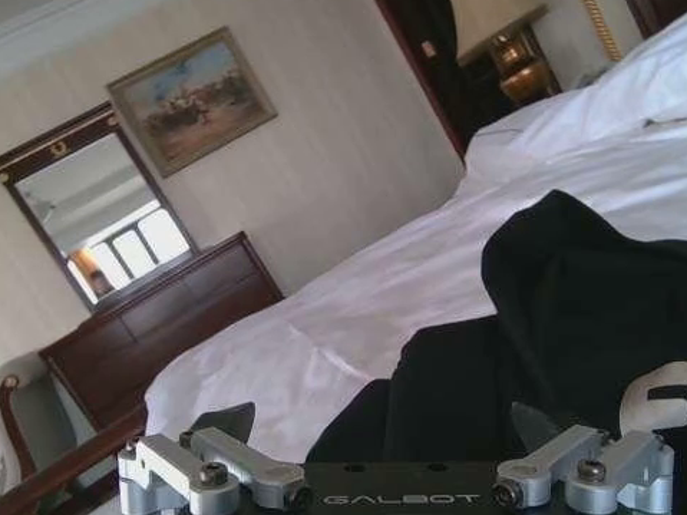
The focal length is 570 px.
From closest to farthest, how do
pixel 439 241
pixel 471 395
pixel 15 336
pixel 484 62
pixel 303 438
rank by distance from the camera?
pixel 471 395 → pixel 303 438 → pixel 439 241 → pixel 15 336 → pixel 484 62

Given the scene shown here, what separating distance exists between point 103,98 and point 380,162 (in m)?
1.67

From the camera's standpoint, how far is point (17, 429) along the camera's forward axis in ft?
7.92

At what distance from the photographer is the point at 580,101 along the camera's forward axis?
44.81 inches

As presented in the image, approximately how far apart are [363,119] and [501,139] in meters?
2.29

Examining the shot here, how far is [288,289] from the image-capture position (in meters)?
3.49

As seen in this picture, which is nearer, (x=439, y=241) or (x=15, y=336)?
(x=439, y=241)

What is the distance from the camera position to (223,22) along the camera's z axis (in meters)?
3.43

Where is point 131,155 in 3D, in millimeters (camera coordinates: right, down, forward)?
(-1195, -572, 3230)

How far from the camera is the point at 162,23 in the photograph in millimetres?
3341

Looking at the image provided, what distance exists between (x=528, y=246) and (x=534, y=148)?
106.9cm

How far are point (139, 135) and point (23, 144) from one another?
0.59m

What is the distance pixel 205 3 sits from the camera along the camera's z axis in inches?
134.26

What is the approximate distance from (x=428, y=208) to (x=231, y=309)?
1515mm

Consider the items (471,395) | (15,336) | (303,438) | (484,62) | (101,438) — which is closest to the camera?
(471,395)

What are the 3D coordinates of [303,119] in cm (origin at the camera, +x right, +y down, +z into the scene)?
(-24.7, -84.9, 354.2)

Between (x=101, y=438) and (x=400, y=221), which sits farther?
(x=400, y=221)

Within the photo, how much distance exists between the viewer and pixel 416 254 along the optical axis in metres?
1.04

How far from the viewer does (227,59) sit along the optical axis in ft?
11.24

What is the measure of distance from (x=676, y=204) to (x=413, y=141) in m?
3.22

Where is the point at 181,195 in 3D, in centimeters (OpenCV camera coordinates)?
(-94.4, -35.8, 333.1)

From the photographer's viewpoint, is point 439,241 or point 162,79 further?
point 162,79

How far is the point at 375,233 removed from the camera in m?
3.64
